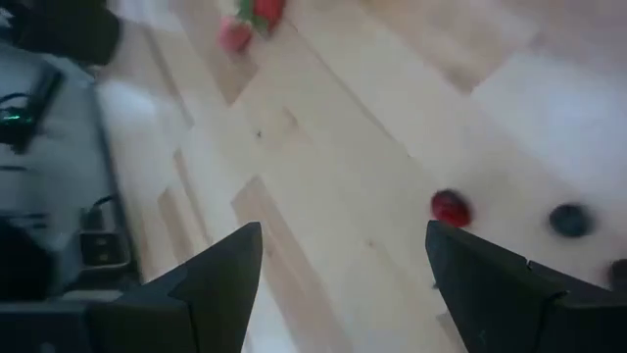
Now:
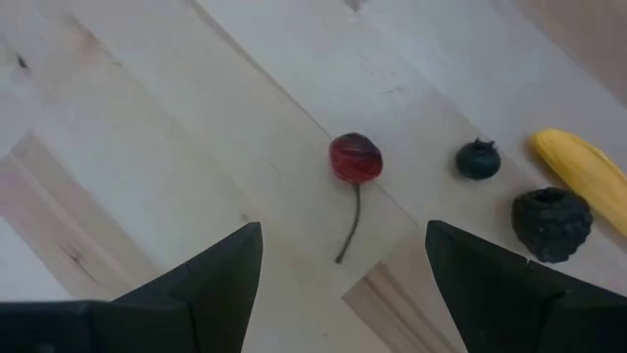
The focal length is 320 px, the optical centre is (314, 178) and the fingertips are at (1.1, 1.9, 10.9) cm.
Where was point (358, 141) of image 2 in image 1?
[449, 197]
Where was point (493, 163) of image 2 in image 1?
[580, 223]
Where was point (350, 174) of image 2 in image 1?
[445, 220]
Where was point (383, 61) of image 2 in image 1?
[488, 133]
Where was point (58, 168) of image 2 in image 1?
[267, 196]
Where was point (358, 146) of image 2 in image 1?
[449, 200]
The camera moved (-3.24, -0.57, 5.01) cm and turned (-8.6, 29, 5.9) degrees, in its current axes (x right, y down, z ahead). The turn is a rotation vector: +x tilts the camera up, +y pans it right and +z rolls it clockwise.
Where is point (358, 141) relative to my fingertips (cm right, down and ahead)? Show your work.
Match in image 1: (449, 197)
Lens distortion: small
Corrected for the turn = (449, 197) rotated by (8.6, -29, -5.9) degrees = (279, 143)
Disparity in x = 279 - 358 = -79 px
Pixels from centre = 279 - 314 = -35 px
Depth = (focal length × move right - pixels from centre × move ahead) / disparity = (320 × (-3.24) - (-35) × 5.01) / (-79) = (-1036.8 - (-175.35)) / (-79) = -861.45 / (-79) = 10.9 cm
Right of the camera = (x - centre x) × depth / focal length = (358 - 314) × 10.9 / 320 = 1.5 cm
Down from the camera = (y - centre y) × depth / focal length = (141 - 178) × 10.9 / 320 = -1.3 cm
From the fingertips = (right, down, depth) - fingertips = (1.5, -1.3, 10.9) - (1.1, 1.9, 10.9) = (0.4, -3.2, 0.0) cm
Between the fingers? no
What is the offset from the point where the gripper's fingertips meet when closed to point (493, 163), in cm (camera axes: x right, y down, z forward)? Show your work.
Match in image 1: (580, 223)
Lens distortion: small
Corrected for the turn = (580, 223) rotated by (8.6, -29, -5.9) degrees = (374, 155)
Disparity in x = 374 - 493 = -119 px
Pixels from centre = 374 - 314 = 60 px
Depth = (focal length × move right - pixels from centre × move ahead) / disparity = (320 × (-3.24) - 60 × 5.01) / (-119) = (-1036.8 - 300.6) / (-119) = -1337.4 / (-119) = 11.2 cm
Right of the camera = (x - centre x) × depth / focal length = (493 - 314) × 11.2 / 320 = 6.3 cm
Down from the camera = (y - centre y) × depth / focal length = (163 - 178) × 11.2 / 320 = -0.5 cm
From the fingertips = (right, down, depth) - fingertips = (6.3, -0.5, 11.2) - (1.1, 1.9, 10.9) = (5.2, -2.4, 0.3) cm
Between the fingers? no
